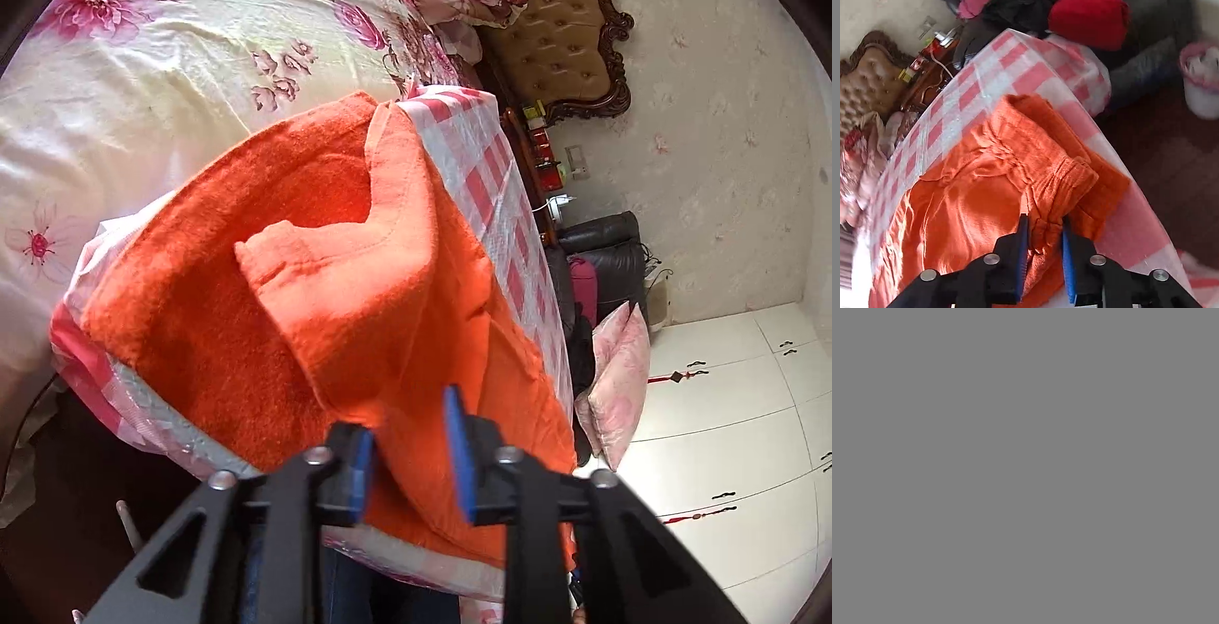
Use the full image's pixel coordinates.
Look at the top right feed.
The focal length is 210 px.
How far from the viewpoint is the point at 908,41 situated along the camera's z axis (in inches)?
44.78

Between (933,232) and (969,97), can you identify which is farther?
(969,97)

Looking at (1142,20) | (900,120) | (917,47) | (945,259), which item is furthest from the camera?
(900,120)

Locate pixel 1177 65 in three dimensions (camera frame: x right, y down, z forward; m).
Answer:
(0.585, -0.375, 0.612)

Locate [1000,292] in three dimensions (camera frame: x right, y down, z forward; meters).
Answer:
(-0.011, 0.048, 0.060)

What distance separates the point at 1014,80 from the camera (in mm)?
303

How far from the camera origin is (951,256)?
18.9 cm

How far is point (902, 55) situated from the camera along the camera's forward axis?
1.171m

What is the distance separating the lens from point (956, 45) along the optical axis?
3.084 feet

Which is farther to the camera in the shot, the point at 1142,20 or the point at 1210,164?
the point at 1210,164

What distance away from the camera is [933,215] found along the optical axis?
0.233m

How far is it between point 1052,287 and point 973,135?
0.195m

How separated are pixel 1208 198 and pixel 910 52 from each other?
6.278 ft

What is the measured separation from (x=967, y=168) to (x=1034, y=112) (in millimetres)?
107

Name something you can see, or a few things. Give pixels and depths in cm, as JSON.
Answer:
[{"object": "checked desk", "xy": [1009, 62], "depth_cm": 34.3}, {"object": "white bin", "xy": [1208, 82], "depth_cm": 44.6}, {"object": "pants", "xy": [975, 202], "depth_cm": 19.6}, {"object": "red cushion", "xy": [1089, 16], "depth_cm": 42.0}]

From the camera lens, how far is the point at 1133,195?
0.452 feet

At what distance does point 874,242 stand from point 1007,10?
882 mm

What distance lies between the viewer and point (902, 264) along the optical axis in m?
0.225
